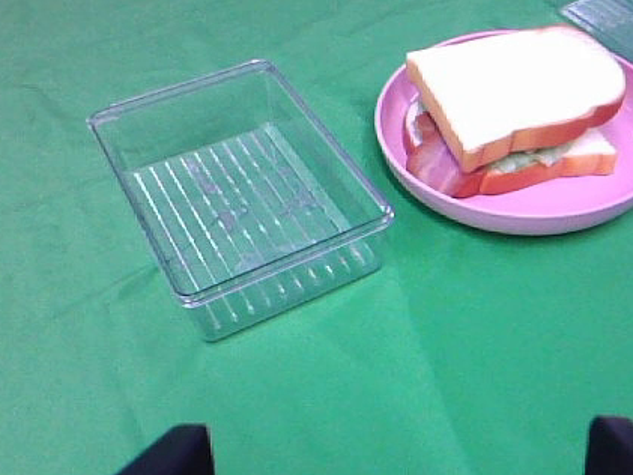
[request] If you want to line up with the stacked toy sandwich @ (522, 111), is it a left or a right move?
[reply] To line up with the stacked toy sandwich @ (522, 111), the gripper must shift right.
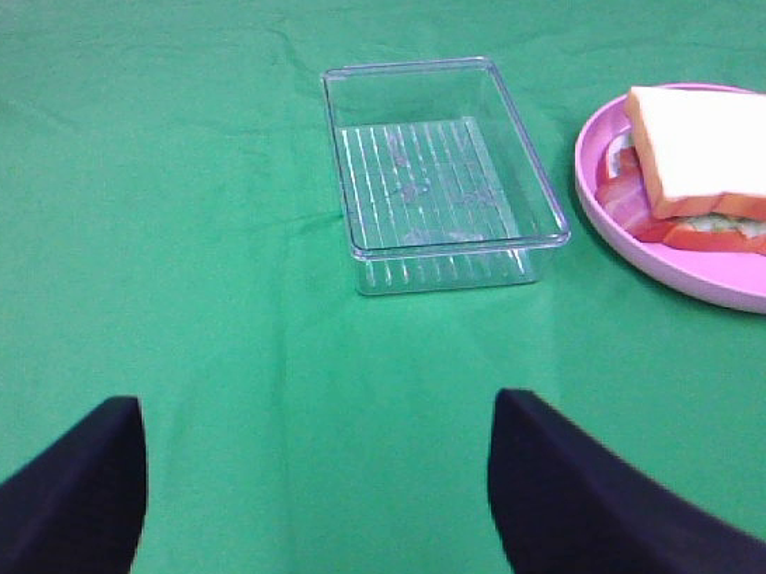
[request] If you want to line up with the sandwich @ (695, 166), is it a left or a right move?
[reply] To line up with the sandwich @ (695, 166), the gripper must shift right.
